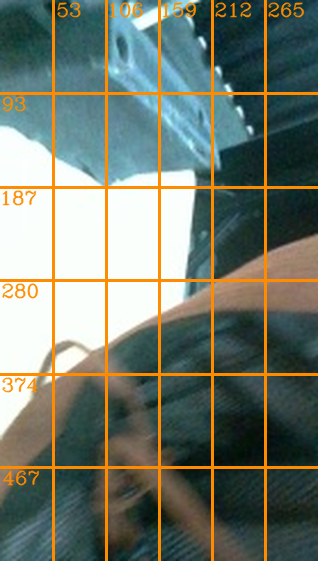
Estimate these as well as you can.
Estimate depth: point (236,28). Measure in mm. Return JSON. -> {"result_mm": 2232}
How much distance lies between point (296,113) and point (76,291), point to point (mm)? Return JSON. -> {"result_mm": 2267}
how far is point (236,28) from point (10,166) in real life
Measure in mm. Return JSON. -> {"result_mm": 2128}
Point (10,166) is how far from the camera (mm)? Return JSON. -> {"result_mm": 408}
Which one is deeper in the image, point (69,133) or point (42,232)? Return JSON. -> {"result": "point (42,232)"}
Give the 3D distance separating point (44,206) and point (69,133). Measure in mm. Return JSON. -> {"result_mm": 354}
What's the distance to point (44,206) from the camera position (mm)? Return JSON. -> {"result_mm": 430}
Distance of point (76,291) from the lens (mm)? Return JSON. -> {"result_mm": 442}
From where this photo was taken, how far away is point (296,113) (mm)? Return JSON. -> {"result_mm": 2427}
